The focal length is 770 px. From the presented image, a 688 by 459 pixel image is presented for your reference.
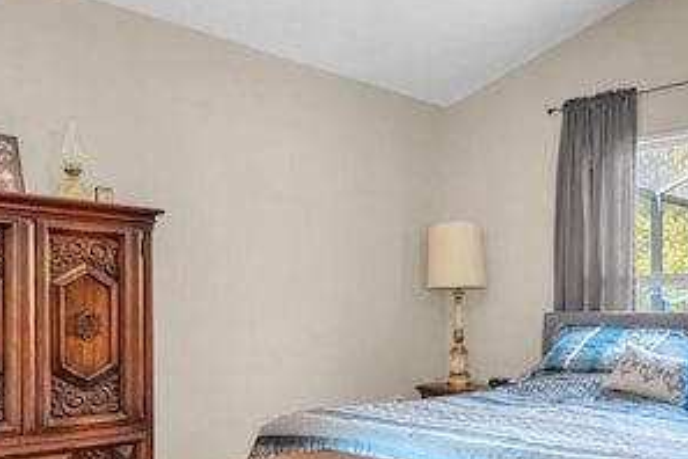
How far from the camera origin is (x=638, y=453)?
79.3 inches

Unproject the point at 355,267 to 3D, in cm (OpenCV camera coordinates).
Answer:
(8, 25, 481)

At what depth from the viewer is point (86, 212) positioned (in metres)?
3.13

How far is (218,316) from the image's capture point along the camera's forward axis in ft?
13.4

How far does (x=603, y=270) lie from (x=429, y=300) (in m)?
1.34

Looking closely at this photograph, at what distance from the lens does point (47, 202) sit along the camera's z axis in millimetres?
3008

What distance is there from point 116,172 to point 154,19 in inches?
32.2

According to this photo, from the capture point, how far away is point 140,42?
396cm

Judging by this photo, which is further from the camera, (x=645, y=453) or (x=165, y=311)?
(x=165, y=311)

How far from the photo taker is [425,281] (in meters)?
5.24

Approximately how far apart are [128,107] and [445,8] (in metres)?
1.78

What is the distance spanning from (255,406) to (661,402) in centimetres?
215

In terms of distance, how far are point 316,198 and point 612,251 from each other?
174 cm

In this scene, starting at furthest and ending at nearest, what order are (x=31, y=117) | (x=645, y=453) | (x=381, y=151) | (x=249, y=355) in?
(x=381, y=151), (x=249, y=355), (x=31, y=117), (x=645, y=453)

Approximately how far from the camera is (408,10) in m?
4.31

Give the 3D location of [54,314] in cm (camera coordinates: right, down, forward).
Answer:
(-112, 34, 302)

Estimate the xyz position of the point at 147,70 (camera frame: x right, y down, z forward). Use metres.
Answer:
(-0.97, -0.77, 3.96)

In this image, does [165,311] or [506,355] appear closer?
[165,311]

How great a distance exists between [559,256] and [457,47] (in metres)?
1.39

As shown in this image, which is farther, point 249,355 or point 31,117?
point 249,355

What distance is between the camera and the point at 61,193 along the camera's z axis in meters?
3.35

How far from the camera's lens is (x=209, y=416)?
13.1 ft

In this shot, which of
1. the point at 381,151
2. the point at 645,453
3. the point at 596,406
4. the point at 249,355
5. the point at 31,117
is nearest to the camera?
the point at 645,453
